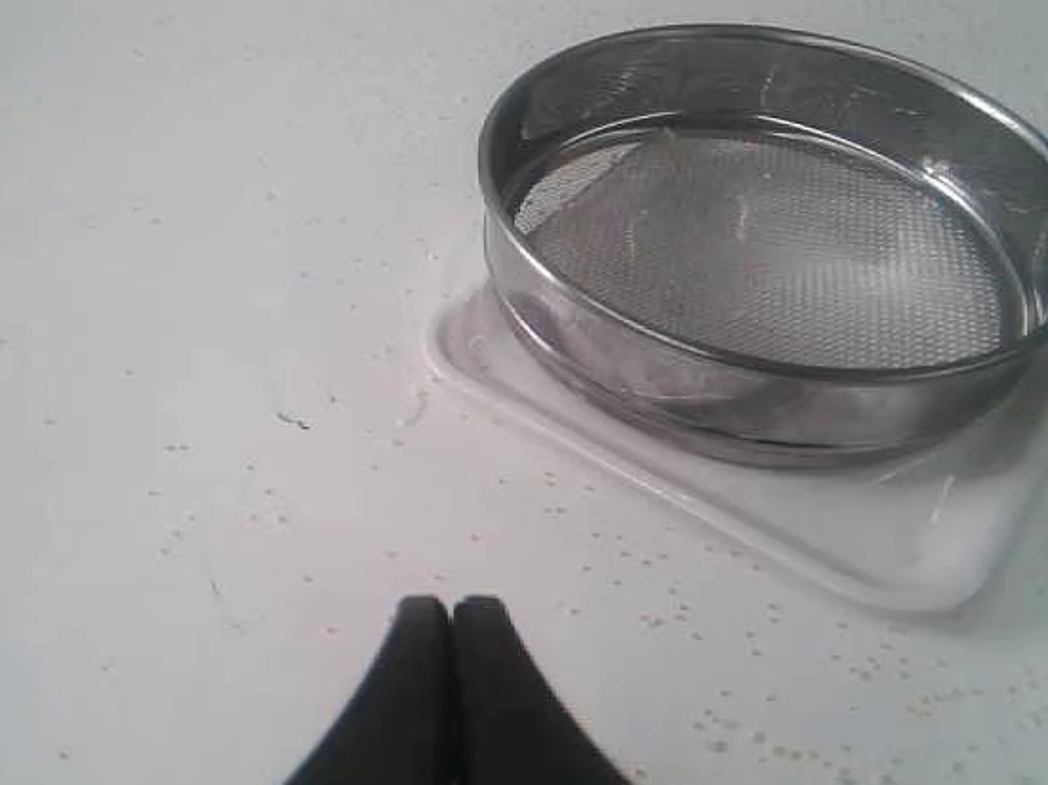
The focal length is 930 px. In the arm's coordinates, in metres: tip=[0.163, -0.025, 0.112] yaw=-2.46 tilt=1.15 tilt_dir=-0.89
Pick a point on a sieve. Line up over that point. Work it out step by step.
Sieve: at (761, 241)
Spot straight below the gripper: below the image
Error right in the image ≈ 0.128 m
Error up in the image ≈ 0.252 m
Image right, in the arm's axes = (cos(yaw), sin(yaw)) = (cos(-2.46), sin(-2.46)) = (-0.777, -0.630)
Image up, in the arm's axes = (-sin(yaw), cos(yaw)) = (0.630, -0.777)
Move = error right × image right + error up × image up = 0.128 × (-0.777, -0.630) + 0.252 × (0.630, -0.777) = (0.059, -0.276) m
New position = tip + move = (0.163, -0.025) + (0.059, -0.276) = (0.222, -0.301) m
Distance to move = √(0.059² + (-0.276)²) = 0.282 m
Lined up before moving (within 0.02 m)? 0.282 ≥ 0.02, so no
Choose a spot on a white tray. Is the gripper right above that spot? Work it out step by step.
White tray: at (896, 555)
Spot straight below the gripper: below the image
Error right in the image ≈ 0.134 m
Error up in the image ≈ 0.105 m
Image right, in the arm's axes = (cos(yaw), sin(yaw)) = (cos(-2.46), sin(-2.46)) = (-0.777, -0.630)
Image up, in the arm's axes = (-sin(yaw), cos(yaw)) = (0.630, -0.777)
Move = error right × image right + error up × image up = 0.134 × (-0.777, -0.630) + 0.105 × (0.630, -0.777) = (-0.038, -0.166) m
New position = tip + move = (0.163, -0.025) + (-0.038, -0.166) = (0.125, -0.191) m
Distance to move = √((-0.038)² + (-0.166)²) = 0.170 m
Lined up (within 0.02 m)? 0.170 ≥ 0.02, so no
